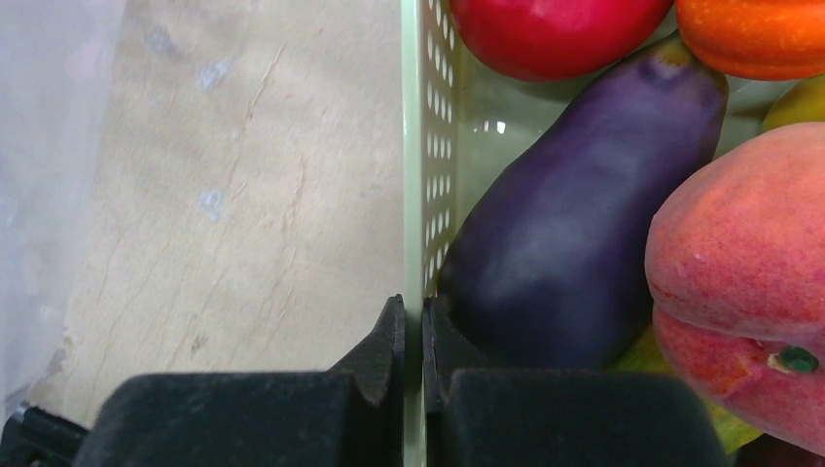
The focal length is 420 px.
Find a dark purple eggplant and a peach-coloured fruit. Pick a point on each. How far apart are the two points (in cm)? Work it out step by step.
Dark purple eggplant: pixel (574, 243), depth ~ 12.9 cm
Peach-coloured fruit: pixel (739, 282), depth ~ 9.1 cm
Gap in the image plane ~ 2.4 cm
Depth gap = 12.9 - 9.1 = 3.8 cm
Total distance = sqrt(gap in the image plane**2 + depth gap**2) = sqrt(2.4**2 + 3.8**2) = 4.5 cm
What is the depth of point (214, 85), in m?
0.23
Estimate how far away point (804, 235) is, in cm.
8.4
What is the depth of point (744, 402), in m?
0.10
